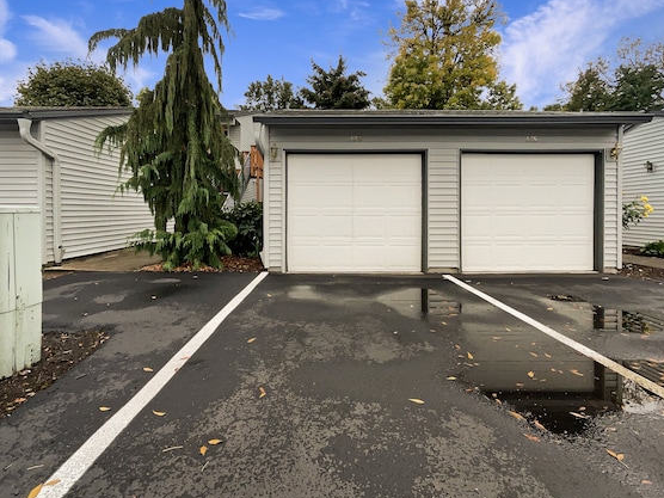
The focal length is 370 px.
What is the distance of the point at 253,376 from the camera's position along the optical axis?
2891mm

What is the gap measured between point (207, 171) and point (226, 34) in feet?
9.14

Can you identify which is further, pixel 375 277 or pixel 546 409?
pixel 375 277

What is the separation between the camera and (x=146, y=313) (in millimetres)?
4544

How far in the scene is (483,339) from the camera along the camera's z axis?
12.3ft

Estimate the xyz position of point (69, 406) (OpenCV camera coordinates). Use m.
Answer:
(-1.72, 1.03, 2.43)

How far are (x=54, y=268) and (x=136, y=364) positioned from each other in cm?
624

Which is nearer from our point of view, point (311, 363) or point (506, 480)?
point (506, 480)

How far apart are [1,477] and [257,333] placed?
2258 millimetres

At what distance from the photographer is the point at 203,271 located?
23.9ft

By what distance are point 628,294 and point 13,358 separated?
7.54m

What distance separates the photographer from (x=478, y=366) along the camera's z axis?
10.2 ft

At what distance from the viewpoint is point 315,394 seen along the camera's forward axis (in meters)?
2.63

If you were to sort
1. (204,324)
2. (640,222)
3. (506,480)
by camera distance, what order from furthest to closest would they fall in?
(640,222) → (204,324) → (506,480)

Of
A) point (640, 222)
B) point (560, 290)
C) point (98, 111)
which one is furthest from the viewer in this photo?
point (640, 222)

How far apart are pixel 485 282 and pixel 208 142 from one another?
581 centimetres

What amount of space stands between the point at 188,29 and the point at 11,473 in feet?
24.2

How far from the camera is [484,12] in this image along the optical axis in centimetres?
2060

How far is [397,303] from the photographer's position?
5.11 metres

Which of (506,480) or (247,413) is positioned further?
(247,413)

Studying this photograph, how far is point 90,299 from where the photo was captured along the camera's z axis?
5193 millimetres

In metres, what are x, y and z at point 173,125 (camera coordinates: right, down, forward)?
(-3.04, -2.36, 7.10)

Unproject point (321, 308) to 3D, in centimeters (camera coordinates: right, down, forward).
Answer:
(-14, 77, 486)
